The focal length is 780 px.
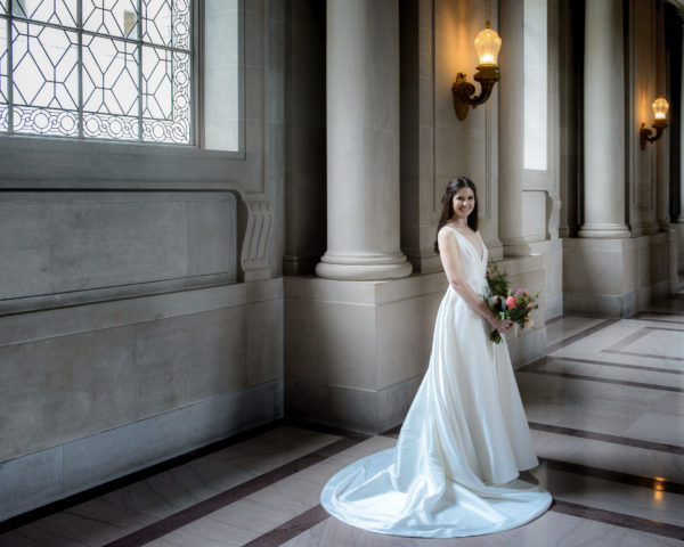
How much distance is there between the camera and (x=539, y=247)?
40.3ft

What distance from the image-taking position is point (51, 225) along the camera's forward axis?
5023 mm

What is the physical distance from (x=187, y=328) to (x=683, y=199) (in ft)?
58.5

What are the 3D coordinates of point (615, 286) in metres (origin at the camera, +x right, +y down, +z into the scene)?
(4.52, 0.22, 12.89)

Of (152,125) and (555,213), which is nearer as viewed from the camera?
(152,125)

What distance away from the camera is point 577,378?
8.45m

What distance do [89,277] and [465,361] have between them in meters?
2.61

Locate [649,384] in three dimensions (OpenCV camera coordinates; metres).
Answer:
(3.22, 1.16, 8.14)

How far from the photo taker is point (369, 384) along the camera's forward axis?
648 cm

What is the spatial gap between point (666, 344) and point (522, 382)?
3.12m

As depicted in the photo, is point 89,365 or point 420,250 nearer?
point 89,365

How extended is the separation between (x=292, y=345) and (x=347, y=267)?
2.93 ft

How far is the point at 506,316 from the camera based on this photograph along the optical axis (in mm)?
5195

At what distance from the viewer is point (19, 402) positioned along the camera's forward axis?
4812 millimetres

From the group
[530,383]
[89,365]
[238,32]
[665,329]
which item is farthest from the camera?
[665,329]

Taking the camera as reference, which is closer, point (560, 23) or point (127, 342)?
point (127, 342)

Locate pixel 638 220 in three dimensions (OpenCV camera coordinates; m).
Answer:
(5.45, -0.97, 14.27)

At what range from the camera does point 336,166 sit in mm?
6652

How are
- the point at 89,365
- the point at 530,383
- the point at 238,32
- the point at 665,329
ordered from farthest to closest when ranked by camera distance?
the point at 665,329 > the point at 530,383 > the point at 238,32 > the point at 89,365

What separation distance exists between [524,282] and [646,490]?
4211 mm

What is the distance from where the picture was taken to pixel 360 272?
658 centimetres

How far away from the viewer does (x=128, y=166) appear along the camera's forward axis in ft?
18.0

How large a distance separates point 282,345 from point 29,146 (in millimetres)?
2906
